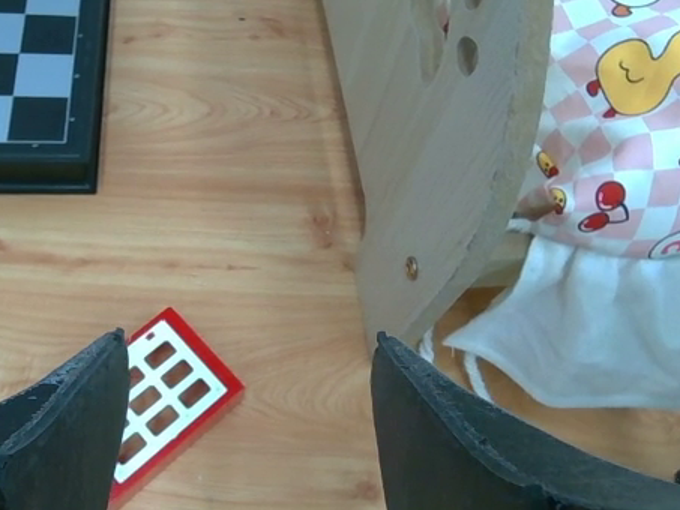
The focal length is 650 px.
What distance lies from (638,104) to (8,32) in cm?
38.0

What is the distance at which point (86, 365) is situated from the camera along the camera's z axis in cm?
11.2

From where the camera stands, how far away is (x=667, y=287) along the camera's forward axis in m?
0.319

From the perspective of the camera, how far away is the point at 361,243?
41.1 centimetres

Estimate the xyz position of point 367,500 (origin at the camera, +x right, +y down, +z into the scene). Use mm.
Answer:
(14, 138, 366)

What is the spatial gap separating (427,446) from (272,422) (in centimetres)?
28.4

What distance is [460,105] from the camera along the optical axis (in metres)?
0.265

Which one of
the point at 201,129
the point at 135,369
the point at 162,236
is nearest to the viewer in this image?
the point at 135,369

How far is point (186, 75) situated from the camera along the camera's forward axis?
1.559ft

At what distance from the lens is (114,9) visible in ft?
1.607

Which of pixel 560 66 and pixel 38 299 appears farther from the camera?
pixel 38 299

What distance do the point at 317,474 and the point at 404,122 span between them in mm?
199

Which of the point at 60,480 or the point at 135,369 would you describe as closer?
the point at 60,480

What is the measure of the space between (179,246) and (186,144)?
81 mm

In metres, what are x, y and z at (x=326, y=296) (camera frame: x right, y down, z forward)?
(-0.010, 0.026, 0.417)

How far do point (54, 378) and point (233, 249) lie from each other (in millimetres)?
314

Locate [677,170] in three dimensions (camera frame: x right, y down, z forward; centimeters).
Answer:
(13.6, -3.5, 28.4)

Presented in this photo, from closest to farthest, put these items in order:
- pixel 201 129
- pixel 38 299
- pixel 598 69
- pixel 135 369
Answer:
pixel 598 69 < pixel 135 369 < pixel 38 299 < pixel 201 129

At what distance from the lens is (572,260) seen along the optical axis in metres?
0.310

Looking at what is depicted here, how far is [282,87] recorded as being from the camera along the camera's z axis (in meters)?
0.486

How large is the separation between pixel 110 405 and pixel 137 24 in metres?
0.437

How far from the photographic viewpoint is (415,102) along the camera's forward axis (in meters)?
0.310

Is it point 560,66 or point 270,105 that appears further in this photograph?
point 270,105
